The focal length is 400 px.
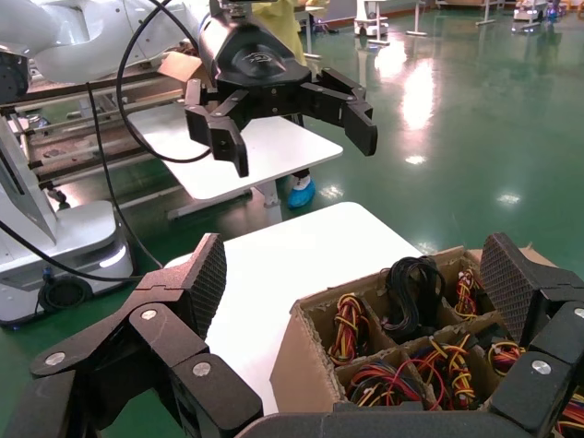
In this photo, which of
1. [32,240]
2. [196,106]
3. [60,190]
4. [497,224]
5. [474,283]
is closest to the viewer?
[196,106]

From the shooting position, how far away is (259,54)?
13.22 inches

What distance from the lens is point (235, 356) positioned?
30.76 inches

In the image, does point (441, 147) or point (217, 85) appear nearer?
point (217, 85)

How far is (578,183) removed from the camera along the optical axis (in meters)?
2.371

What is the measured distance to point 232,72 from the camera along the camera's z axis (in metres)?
0.324

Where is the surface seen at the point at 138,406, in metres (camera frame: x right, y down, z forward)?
(-0.551, 0.679, 1.492)

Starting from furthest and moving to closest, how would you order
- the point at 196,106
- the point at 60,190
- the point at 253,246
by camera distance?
the point at 60,190
the point at 253,246
the point at 196,106

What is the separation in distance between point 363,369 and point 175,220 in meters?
2.182

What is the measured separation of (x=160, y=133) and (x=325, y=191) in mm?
1088

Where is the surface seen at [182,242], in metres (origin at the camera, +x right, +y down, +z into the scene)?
(-0.598, 0.133, 2.271)

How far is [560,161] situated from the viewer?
261.0 cm

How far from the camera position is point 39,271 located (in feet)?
5.732

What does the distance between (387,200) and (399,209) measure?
12.8cm

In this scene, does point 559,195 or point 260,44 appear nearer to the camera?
point 260,44

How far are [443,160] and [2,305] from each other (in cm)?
262.3

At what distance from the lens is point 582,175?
244.6 centimetres

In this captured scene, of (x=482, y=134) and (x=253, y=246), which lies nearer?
(x=253, y=246)

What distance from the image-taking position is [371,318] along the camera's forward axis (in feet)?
1.584

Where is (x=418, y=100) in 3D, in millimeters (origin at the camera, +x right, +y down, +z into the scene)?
(1255, -1180, 3898)

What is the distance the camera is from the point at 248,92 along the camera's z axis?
1.026ft

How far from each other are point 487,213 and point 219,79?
224.8cm

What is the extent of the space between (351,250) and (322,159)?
1.878 feet
